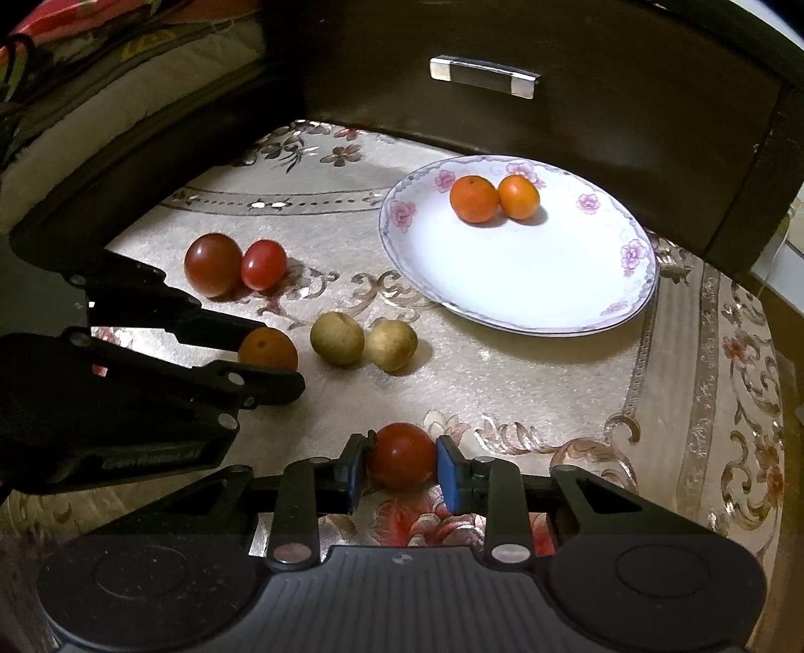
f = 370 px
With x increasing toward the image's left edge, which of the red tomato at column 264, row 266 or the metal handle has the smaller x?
the metal handle
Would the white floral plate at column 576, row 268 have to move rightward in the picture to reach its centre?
no
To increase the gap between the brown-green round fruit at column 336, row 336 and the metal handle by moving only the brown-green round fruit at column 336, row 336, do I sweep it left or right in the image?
left
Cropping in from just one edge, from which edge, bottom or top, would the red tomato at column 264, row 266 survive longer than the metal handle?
top
